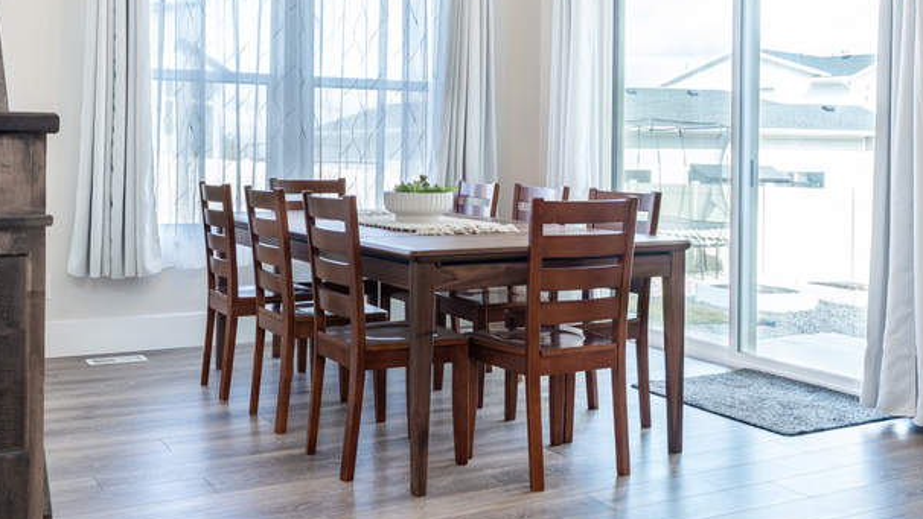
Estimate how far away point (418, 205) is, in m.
4.684
